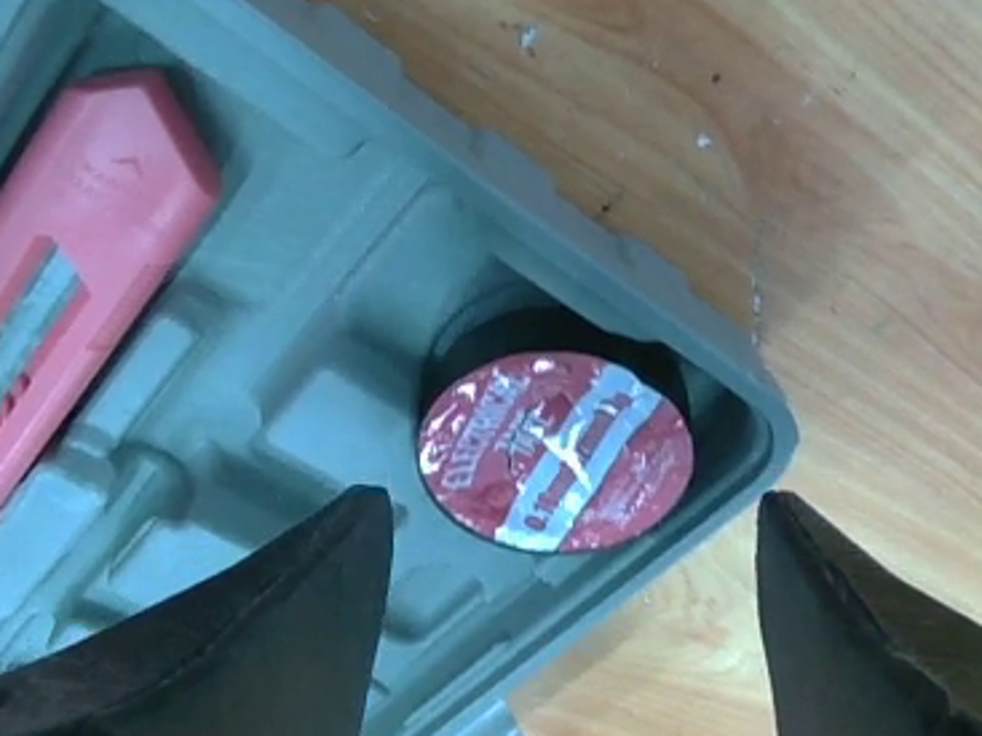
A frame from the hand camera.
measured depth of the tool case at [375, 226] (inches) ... 6.0
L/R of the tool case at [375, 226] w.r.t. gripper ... left
